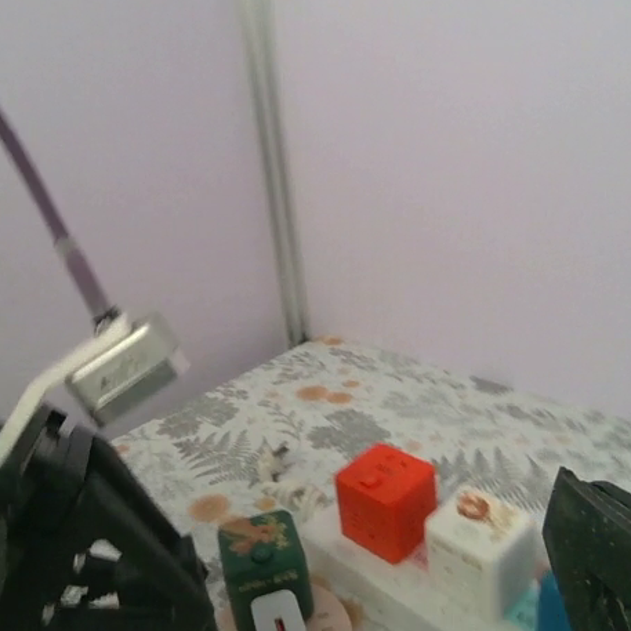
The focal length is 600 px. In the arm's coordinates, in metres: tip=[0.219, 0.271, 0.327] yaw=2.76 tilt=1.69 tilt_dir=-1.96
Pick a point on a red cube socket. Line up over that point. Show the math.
Red cube socket: pixel (387, 494)
Where the gripper would land: below the image
Offset right in the image ~ 0.044 m
Offset up in the image ~ 0.296 m
Image right, in the arm's axes = (cos(yaw), sin(yaw)) = (cos(2.76), sin(2.76)) = (-0.928, 0.372)
Image up, in the arm's axes = (-sin(yaw), cos(yaw)) = (-0.372, -0.928)
Move = offset right * image right + offset up * image up = 0.044 * (-0.928, 0.372) + 0.296 * (-0.372, -0.928) = (-0.151, -0.258) m
New position = tip + move = (0.219, 0.271) + (-0.151, -0.258) = (0.068, 0.013) m
Length of the move = sqrt((-0.151)**2 + (-0.258)**2) = 0.299 m
Lined up before the move (within 0.02 m)? 0.299 >= 0.02, so no
